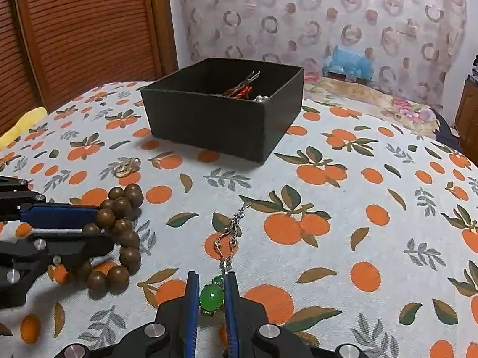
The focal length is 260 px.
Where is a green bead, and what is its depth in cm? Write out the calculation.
Position in the image: (211, 298)
Edges: (211, 284), (211, 311)
Apparent size = 311 - 284 = 27 px
Real size ≈ 1.3 cm
Distance = focal length · real size / apparent size = 260 · 1.3 / 27 = 12.5 cm
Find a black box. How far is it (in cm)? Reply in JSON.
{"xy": [188, 109], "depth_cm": 21.3}
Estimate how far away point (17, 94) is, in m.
0.67
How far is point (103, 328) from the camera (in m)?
0.13
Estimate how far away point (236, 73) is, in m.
0.28
